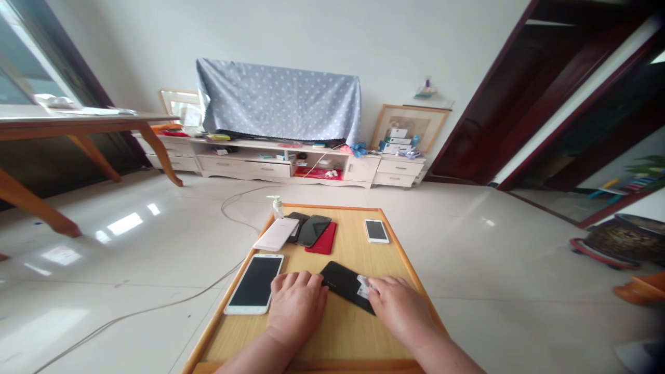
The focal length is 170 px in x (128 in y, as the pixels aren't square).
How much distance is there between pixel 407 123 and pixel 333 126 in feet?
2.93

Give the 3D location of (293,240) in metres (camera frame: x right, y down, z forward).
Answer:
(-0.120, 0.193, 0.490)

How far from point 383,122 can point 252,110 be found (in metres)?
1.34

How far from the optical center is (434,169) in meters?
2.29

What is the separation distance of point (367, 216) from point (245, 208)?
158.4 centimetres

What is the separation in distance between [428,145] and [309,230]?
214.3 cm

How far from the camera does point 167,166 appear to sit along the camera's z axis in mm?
1537

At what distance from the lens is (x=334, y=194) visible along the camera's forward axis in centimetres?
202.2

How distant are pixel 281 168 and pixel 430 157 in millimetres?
1842

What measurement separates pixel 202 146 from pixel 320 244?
1999 millimetres

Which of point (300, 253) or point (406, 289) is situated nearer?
point (406, 289)

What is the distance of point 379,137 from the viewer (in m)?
1.92

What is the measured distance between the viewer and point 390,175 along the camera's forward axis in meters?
1.84

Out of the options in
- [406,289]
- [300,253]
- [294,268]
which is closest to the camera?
[406,289]

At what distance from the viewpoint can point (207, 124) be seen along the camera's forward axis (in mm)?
1605

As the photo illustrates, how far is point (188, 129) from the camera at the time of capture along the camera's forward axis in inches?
69.98

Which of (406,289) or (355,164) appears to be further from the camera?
(355,164)

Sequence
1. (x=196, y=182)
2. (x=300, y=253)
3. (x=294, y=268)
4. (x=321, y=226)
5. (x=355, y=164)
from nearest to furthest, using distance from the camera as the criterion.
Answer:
(x=294, y=268)
(x=300, y=253)
(x=321, y=226)
(x=355, y=164)
(x=196, y=182)

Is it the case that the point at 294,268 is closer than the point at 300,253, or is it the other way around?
the point at 294,268

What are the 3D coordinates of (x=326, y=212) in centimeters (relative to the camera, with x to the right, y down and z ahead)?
(-2.8, 10.5, 64.7)

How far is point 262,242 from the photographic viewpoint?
454 millimetres

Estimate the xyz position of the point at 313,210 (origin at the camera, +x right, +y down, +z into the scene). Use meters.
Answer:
(-0.082, 0.096, 0.651)

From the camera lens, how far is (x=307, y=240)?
1.606 ft
